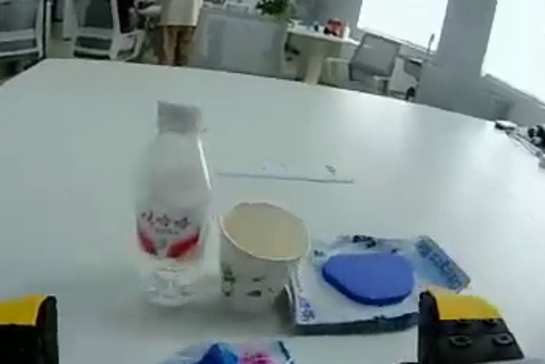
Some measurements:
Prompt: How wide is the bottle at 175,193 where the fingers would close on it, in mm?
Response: 49

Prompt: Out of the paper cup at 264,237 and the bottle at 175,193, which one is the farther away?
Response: paper cup

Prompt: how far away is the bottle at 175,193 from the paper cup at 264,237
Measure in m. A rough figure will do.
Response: 0.09

